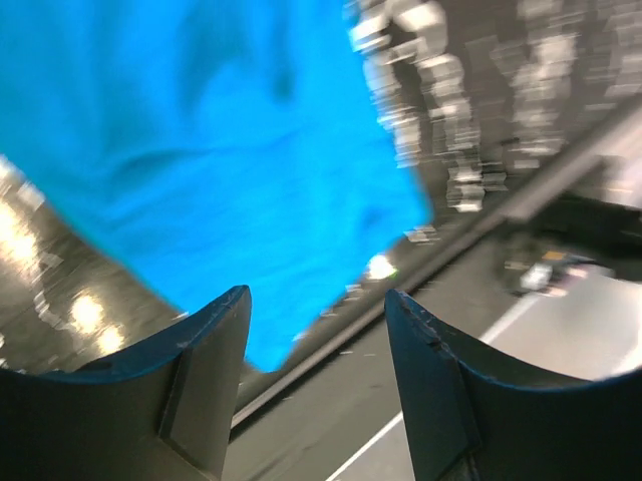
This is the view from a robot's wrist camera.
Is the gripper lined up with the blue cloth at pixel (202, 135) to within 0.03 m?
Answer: No.
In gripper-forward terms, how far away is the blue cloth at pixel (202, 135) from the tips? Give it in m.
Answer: 0.099 m.
